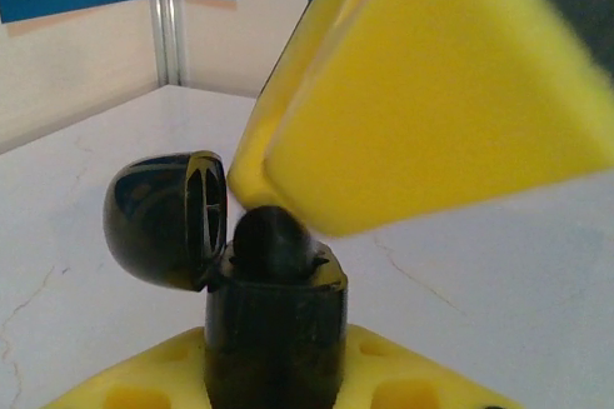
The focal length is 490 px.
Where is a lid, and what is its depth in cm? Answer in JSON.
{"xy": [164, 220], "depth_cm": 6.6}
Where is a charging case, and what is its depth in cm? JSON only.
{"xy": [273, 345], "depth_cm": 6.4}
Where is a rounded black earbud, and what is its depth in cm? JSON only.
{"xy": [273, 242], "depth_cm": 6.9}
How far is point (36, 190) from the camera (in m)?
0.464
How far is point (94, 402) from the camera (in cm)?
6.5
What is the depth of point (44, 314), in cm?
31.5
